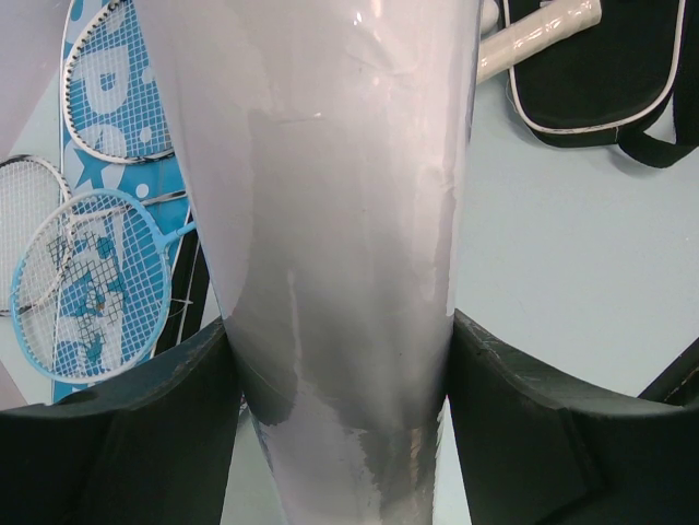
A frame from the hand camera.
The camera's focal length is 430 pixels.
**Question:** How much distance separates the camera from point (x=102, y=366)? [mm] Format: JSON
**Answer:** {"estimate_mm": 456}

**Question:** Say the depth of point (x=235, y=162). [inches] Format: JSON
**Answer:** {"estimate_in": 3.1}

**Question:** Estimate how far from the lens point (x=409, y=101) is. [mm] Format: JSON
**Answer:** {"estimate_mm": 75}

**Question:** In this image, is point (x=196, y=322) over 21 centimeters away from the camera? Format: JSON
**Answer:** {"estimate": true}

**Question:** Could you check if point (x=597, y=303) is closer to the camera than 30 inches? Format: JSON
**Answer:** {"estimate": true}

